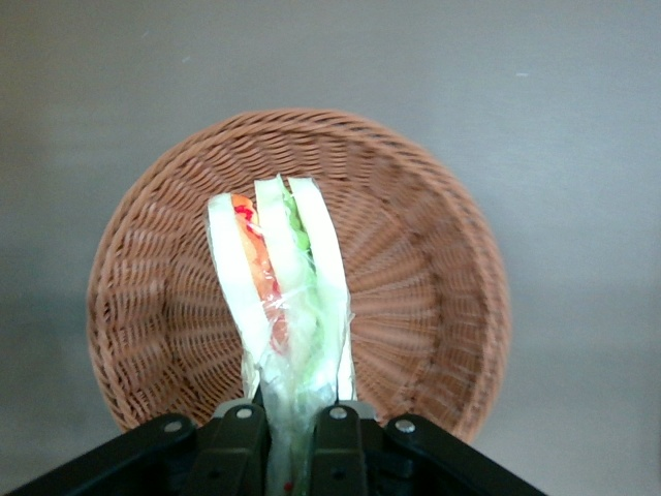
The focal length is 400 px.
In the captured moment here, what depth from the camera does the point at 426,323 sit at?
0.31 m

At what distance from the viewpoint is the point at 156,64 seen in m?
0.32

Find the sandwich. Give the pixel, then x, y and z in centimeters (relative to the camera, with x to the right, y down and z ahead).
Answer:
(278, 289), at (-2.0, 1.3, 14.3)

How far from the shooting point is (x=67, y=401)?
0.34 metres

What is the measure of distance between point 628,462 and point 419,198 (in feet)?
0.93

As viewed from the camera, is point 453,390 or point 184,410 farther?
point 184,410

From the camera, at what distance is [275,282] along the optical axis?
14.4 centimetres

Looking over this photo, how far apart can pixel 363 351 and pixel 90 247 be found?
0.784 ft

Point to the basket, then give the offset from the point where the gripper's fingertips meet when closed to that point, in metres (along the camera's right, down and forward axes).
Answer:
(423, 269), offset (0.082, -0.040, 0.146)

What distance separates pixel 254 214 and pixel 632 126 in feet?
1.04

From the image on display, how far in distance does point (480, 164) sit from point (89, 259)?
12.92 inches

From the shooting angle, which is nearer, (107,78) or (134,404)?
(134,404)

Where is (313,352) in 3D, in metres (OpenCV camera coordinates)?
(-0.007, 0.034, 0.137)

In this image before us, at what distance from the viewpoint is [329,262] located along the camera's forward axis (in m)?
0.15

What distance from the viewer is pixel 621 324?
0.32 metres

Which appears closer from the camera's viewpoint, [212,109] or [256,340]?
[256,340]

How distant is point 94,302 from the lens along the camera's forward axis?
28.0 cm

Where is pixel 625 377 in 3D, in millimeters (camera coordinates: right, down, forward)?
(239, 101, 325)

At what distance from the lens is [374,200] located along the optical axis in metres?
0.31
